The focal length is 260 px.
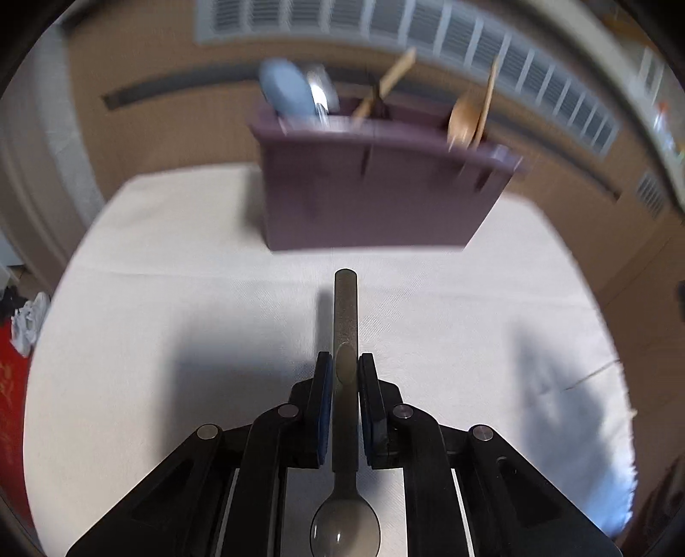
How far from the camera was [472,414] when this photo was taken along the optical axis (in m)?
0.141

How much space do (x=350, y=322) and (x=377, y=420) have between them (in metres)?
0.062

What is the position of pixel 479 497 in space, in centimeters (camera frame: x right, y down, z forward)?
(3.3, 5.0, 4.2)

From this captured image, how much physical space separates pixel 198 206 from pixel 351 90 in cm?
18.8

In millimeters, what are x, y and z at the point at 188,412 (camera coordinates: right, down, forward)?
(-88, 69, 118)

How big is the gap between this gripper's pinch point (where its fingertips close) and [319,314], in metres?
0.044

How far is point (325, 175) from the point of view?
0.465 feet

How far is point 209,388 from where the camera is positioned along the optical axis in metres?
0.128

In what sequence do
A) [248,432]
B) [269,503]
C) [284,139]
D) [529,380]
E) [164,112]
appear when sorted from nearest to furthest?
[269,503], [248,432], [284,139], [529,380], [164,112]

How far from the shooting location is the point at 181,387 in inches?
4.89

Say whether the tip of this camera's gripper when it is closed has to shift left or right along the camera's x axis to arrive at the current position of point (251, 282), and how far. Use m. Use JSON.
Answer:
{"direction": "left", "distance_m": 0.063}

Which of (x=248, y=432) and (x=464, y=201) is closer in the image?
(x=248, y=432)

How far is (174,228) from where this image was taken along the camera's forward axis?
0.188 metres

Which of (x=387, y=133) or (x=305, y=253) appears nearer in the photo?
(x=387, y=133)

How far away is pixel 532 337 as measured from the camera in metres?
0.180

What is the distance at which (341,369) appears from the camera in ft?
0.371

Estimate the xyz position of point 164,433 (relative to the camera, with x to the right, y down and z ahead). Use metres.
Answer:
(-0.101, 0.081, 0.106)

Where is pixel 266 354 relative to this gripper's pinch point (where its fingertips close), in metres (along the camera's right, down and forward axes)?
(-0.045, 0.003, 0.016)

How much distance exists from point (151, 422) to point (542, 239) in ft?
1.400

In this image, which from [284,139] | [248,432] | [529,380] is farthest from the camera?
[529,380]

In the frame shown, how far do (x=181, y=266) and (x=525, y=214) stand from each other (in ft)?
1.325

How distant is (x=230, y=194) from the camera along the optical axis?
8.69 inches

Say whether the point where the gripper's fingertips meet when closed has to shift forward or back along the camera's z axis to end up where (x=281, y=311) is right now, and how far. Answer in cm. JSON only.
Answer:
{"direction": "forward", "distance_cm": 3.3}

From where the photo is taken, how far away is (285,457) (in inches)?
2.47

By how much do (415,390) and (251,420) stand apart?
9.6 cm

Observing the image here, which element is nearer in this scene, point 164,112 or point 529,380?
point 529,380

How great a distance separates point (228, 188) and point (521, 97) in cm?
34.8
